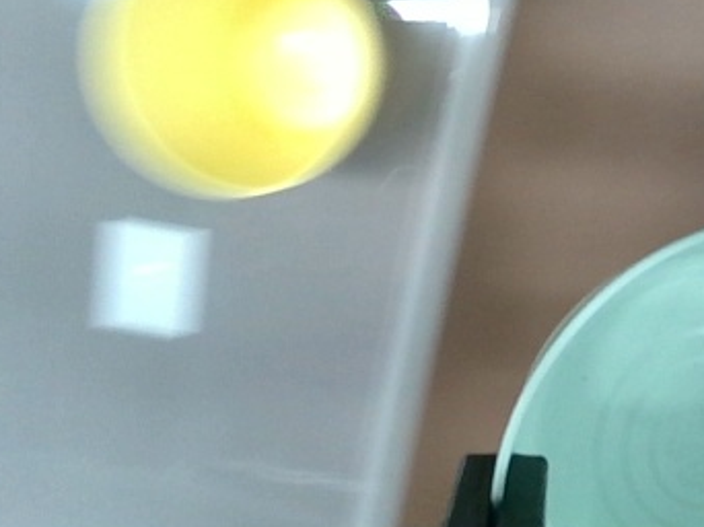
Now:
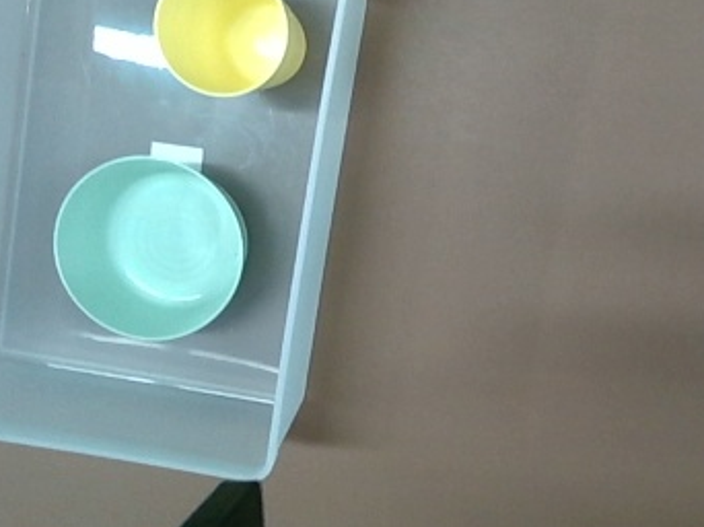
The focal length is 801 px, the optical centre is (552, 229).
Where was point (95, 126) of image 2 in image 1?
[21, 188]
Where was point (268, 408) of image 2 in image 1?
out of view
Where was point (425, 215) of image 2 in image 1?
hidden
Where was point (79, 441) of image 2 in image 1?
out of view
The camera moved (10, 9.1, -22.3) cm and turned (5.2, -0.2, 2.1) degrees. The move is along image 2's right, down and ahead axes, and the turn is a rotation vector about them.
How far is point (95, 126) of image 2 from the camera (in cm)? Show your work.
Match in image 1: (21, 188)
Lens distortion: small
Without the rotation = (21, 188) rotated by (-5.2, 0.2, -2.1) degrees = (25, 280)
Parallax in y = 280 - 126 = 154 px
Pixels from centre = 280 - 229 = 51 px
Depth = (focal length · move down - pixels from centre · move ahead) / parallax = (801 · 9.1 - 51 · (-22.3)) / 154 = (7289.1 - (-1137.3)) / 154 = 8426.4 / 154 = 54.7 cm
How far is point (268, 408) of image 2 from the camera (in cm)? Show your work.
Match in image 1: out of view, so can't triangulate
Estimated depth ≈ 56.3 cm
